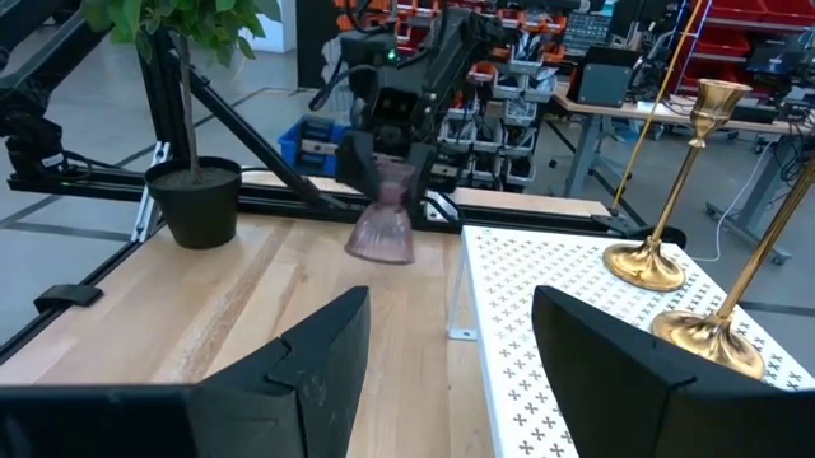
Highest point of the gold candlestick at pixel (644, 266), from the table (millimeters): 293
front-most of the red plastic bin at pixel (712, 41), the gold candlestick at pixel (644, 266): gold candlestick
